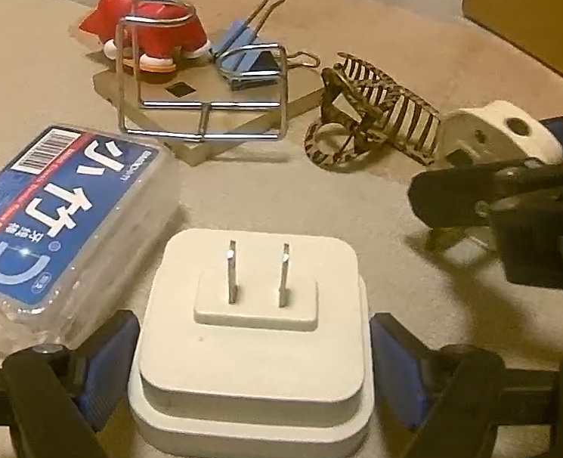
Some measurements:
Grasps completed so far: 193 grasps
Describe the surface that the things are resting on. A plain beige tabletop
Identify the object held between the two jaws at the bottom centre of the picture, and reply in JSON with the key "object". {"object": "white plug-in charger"}
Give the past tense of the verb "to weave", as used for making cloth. Wove
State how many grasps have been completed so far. So far, 193 grasps have been completed.
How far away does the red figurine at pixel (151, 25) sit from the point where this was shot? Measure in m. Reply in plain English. Roughly 0.251 metres from the viewpoint.
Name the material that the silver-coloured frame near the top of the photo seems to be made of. Shiny metal wire
